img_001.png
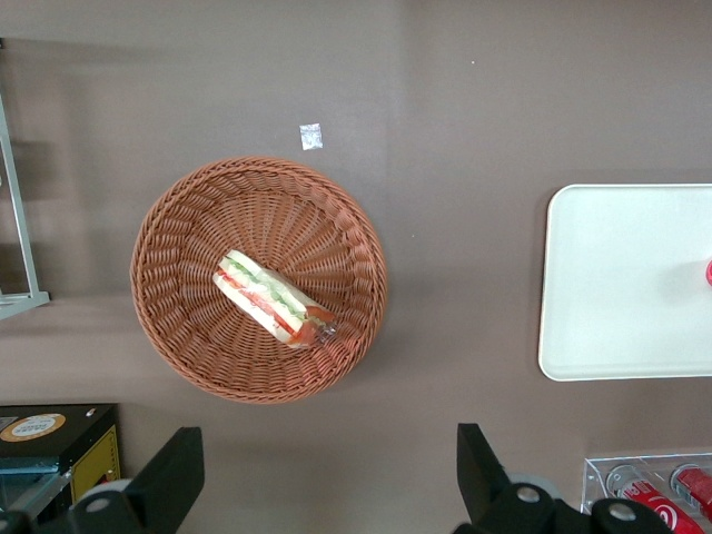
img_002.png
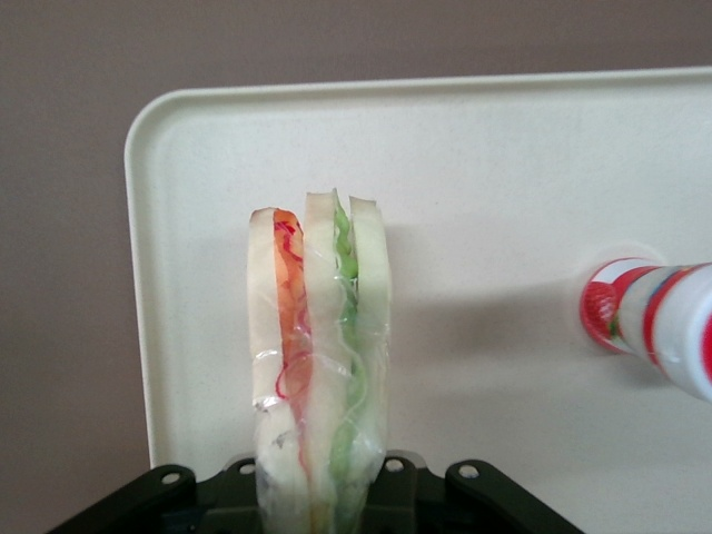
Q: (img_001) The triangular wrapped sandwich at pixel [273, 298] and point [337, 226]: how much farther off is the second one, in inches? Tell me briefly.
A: By about 3 inches.
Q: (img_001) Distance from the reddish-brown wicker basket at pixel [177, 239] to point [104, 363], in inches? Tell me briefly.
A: I'd say 8 inches.
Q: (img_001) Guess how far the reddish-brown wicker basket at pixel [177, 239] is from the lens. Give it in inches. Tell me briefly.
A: 21 inches.
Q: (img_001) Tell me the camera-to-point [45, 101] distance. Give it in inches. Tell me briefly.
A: 20 inches or so.
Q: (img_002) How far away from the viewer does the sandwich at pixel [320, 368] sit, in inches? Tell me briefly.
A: Close to 5 inches.
